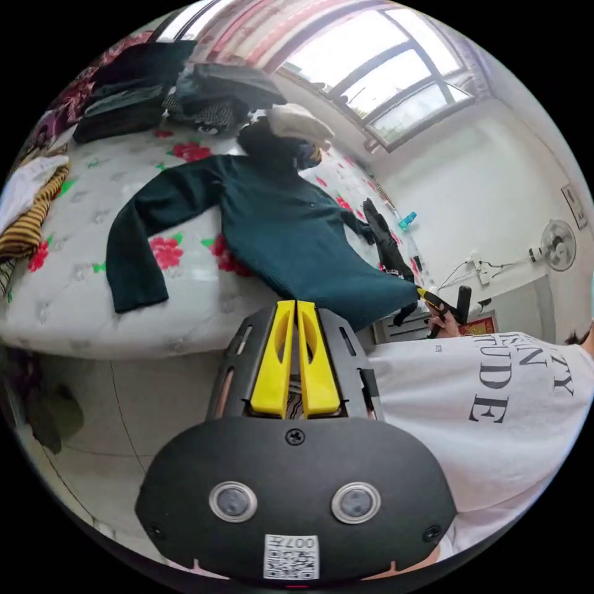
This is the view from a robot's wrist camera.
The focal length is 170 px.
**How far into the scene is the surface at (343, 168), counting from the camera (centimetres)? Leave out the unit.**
127.3

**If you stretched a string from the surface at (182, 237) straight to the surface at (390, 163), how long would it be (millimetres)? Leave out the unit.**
2678

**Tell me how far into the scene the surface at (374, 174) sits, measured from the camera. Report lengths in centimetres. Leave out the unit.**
194.6

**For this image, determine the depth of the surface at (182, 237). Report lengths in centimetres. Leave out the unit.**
31.1

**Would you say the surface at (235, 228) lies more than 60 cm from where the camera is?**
no

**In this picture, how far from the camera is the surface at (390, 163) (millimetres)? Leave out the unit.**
1714

